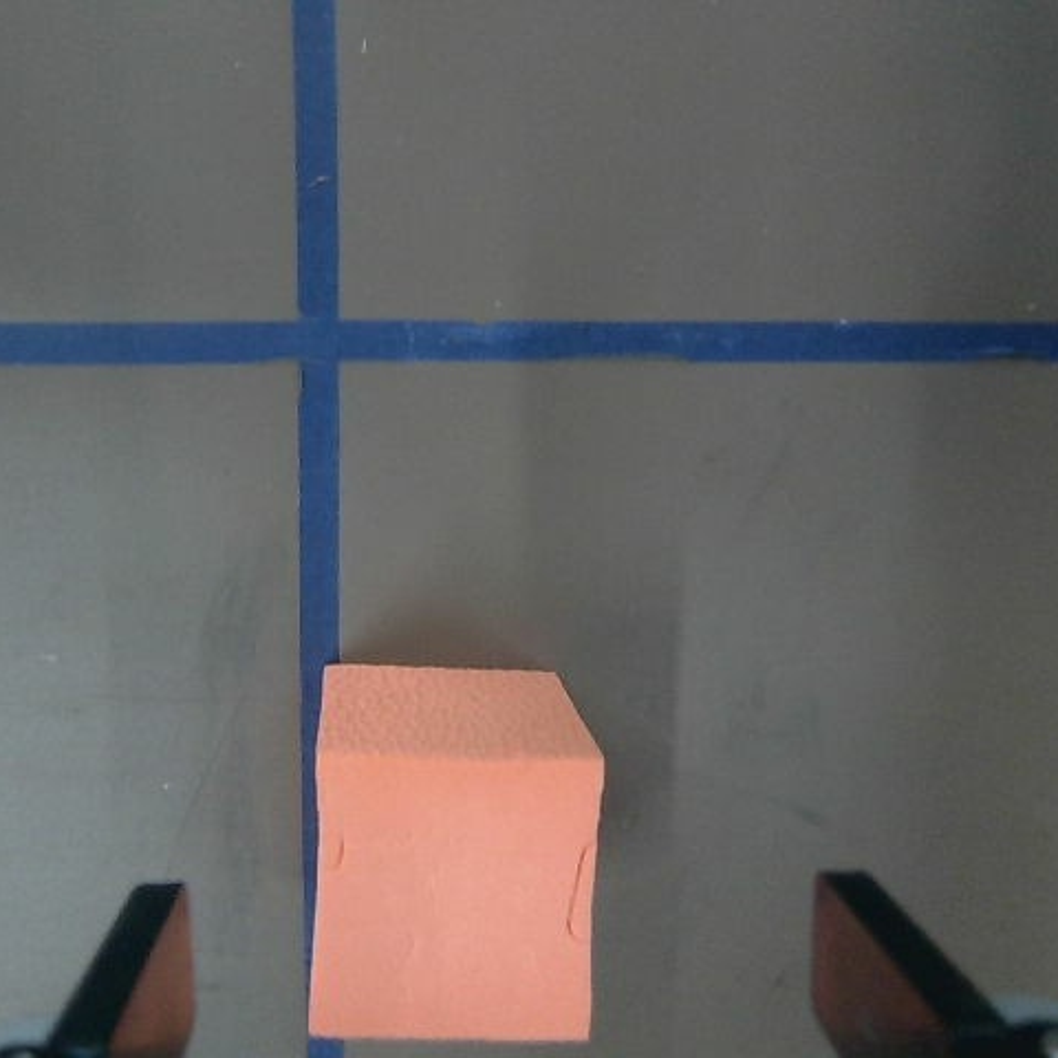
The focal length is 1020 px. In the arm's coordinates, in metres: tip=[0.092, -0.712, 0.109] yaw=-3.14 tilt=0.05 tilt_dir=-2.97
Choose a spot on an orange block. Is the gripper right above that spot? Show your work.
Orange block: at (461, 776)
Spot straight below the gripper: (470, 797)
Offset right in the image: about -0.002 m
Offset up in the image: about 0.004 m
Image right, in the arm's axes = (cos(yaw), sin(yaw)) = (cos(-3.14), sin(-3.14)) = (-1.000, -0.002)
Image up, in the arm's axes = (-sin(yaw), cos(yaw)) = (0.002, -1.000)
Move = offset right * image right + offset up * image up = -0.002 * (-1.000, -0.002) + 0.004 * (0.002, -1.000) = (0.002, -0.004) m
Goal = tip + move = (0.092, -0.712) + (0.002, -0.004) = (0.094, -0.716) m
Distance to move = sqrt(0.002^2 + (-0.004)^2) = 0.004 m
Lined up (within 0.02 m)? 0.004 < 0.02, so yes
